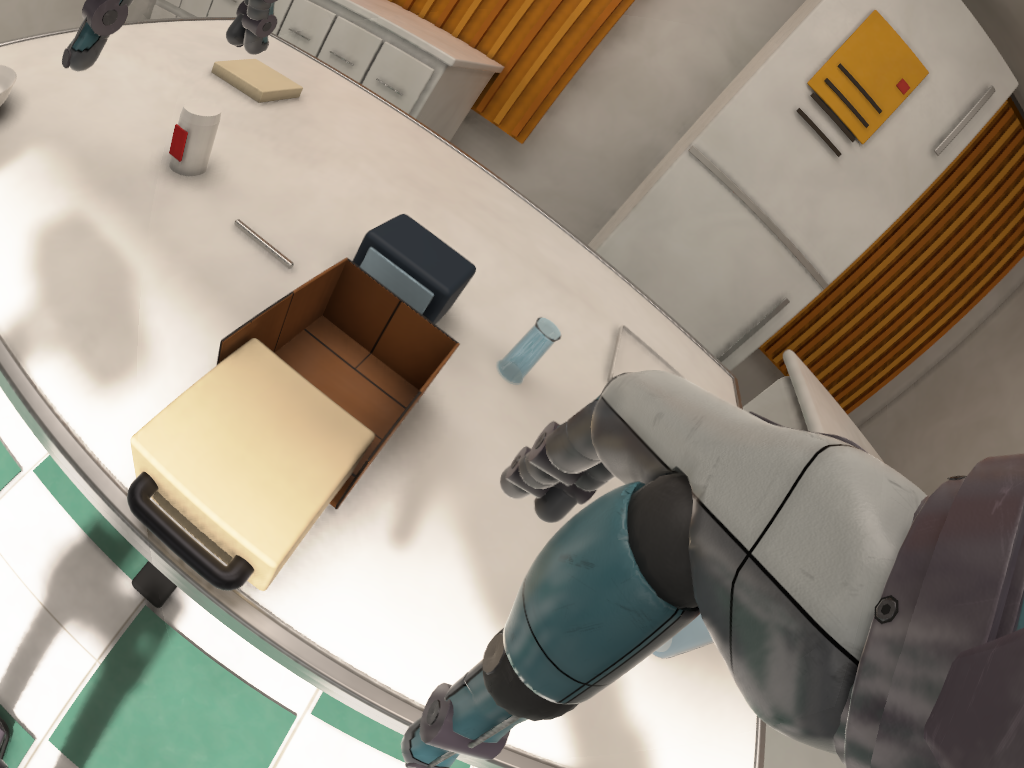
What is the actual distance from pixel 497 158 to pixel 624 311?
2.02 m

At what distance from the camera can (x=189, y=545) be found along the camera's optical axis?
23.3cm

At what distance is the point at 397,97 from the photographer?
5.728 feet

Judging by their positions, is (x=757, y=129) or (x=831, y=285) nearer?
(x=757, y=129)

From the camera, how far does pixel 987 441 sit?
1.68 m

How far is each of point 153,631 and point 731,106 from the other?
2.39m

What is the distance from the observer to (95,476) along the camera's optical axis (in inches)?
9.72

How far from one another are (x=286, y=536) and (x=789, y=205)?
6.575ft

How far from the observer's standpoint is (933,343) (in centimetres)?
210.2

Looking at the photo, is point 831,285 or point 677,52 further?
point 831,285

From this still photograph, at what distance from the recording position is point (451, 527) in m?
0.42

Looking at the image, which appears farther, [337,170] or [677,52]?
[677,52]

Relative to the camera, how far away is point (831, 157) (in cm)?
143.3

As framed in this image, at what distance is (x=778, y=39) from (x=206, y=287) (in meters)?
2.18

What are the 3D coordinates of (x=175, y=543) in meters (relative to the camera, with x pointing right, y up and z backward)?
(-0.204, -0.097, -0.229)

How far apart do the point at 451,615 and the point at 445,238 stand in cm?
56.2

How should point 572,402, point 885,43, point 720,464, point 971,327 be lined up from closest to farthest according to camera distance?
1. point 720,464
2. point 572,402
3. point 885,43
4. point 971,327

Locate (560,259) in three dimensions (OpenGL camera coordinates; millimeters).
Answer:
(97, 250, -933)

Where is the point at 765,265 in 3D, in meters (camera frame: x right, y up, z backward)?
(1.062, 0.496, -1.766)

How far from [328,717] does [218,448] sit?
0.97m

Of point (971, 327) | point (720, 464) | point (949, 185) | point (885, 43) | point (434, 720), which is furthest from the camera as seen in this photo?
point (971, 327)

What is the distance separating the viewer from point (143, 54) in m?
0.57

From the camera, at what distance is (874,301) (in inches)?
84.09
